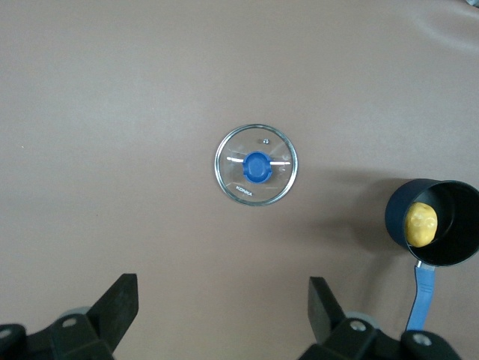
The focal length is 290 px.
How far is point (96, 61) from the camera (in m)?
0.59
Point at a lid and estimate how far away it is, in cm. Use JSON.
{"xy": [255, 160], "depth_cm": 55.8}
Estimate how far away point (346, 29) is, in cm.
58.6
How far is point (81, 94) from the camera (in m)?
0.59
